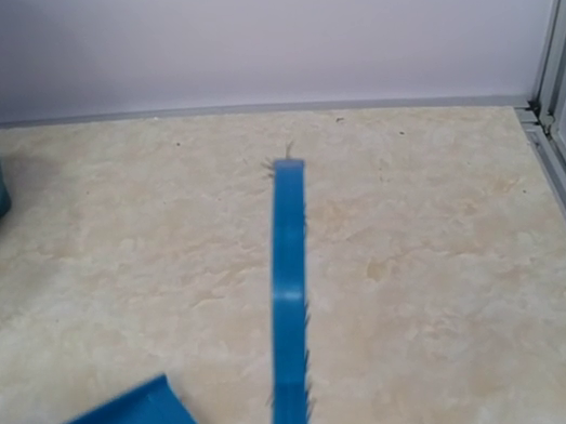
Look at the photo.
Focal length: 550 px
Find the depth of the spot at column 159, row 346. 405 millimeters
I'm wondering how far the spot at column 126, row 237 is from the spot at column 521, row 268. 345 millimeters
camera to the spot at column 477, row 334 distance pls 392 millimeters
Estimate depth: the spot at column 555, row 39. 568 millimeters
